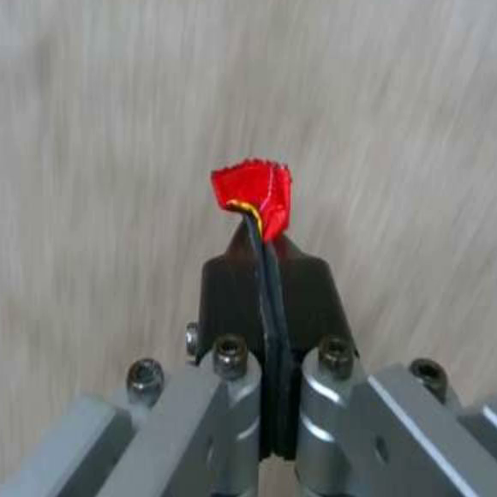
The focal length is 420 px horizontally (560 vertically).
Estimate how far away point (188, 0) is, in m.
0.195
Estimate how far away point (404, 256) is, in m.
0.167
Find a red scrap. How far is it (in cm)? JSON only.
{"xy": [254, 192], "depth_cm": 13.4}
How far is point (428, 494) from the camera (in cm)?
6.7
